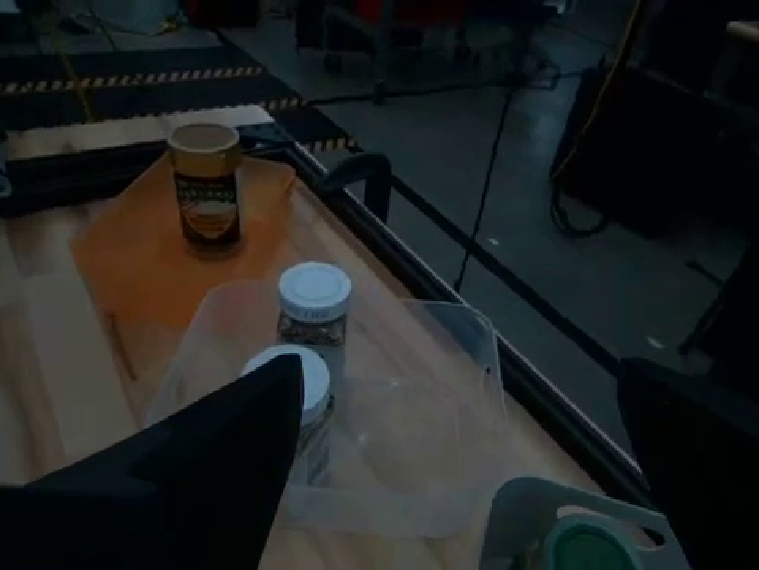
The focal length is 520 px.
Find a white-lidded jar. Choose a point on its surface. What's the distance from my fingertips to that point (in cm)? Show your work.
Where the fingertips would meet: pixel (470, 376), depth ~ 10.9 cm
White-lidded jar: pixel (315, 284), depth ~ 31.8 cm
Forward = object depth - fingertip depth = 31.8 - 10.9 = 20.9 cm
Right of the fingertips ~ -7.5 cm
Down from the fingertips ~ -2.1 cm
Distance = sqrt(forward**2 + right**2 + down**2) = sqrt(20.9**2 + (-7.5)**2 + (-2.1)**2) = 22.3 cm
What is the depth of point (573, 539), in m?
0.219
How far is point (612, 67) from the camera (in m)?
2.066
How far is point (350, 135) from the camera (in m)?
2.627
